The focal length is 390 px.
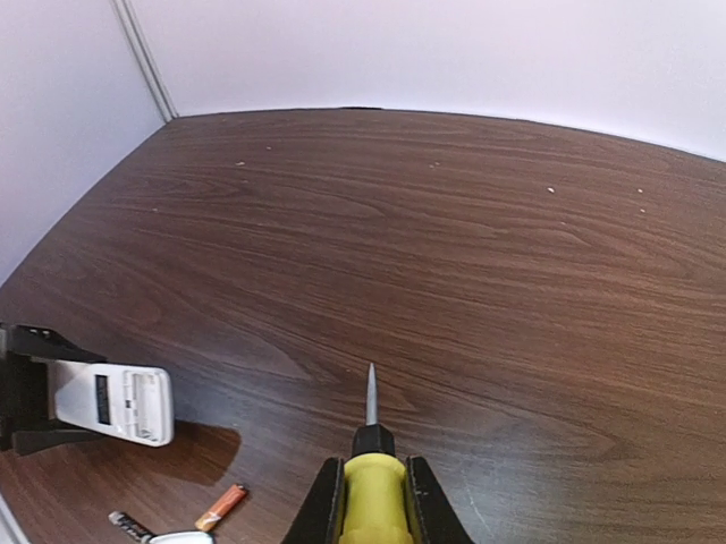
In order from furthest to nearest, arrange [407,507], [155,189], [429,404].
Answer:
1. [155,189]
2. [429,404]
3. [407,507]

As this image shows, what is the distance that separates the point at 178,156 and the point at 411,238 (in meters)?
0.467

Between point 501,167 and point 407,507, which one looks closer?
point 407,507

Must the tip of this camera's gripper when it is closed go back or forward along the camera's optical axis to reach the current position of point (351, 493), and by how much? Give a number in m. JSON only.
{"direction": "back", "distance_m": 0.017}

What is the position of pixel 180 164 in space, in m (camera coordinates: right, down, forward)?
(-0.310, -0.173, 0.568)

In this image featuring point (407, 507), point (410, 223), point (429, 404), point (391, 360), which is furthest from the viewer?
point (410, 223)

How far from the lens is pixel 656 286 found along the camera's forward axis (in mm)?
274

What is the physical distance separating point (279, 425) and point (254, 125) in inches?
20.67

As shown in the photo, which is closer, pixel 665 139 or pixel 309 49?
pixel 665 139

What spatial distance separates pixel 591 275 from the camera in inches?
11.65

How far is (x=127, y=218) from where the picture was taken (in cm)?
49.1

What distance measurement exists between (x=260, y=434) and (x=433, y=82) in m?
0.510

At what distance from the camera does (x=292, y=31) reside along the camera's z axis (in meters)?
0.540

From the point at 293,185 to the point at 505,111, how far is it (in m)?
0.321

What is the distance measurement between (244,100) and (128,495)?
69.2 centimetres

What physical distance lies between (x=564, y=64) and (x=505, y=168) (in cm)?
18.8

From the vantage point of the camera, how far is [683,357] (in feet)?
0.743

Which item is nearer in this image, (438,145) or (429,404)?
(429,404)

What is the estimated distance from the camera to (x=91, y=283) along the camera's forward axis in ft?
1.328

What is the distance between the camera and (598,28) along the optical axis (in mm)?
363

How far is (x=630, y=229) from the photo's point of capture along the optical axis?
32.3 cm

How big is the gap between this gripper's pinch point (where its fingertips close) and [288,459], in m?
0.173

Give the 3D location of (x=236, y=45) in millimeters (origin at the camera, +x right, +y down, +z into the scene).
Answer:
(-242, -411, 596)

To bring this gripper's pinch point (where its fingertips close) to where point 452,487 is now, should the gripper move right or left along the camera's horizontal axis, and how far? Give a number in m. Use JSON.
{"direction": "right", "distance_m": 0.050}

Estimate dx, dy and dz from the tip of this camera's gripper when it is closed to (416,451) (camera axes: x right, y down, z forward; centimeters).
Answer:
(3.0, 6.3, 13.7)

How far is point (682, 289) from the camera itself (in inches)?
10.46

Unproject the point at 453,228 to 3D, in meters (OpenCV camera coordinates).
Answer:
(0.081, -0.040, 0.361)
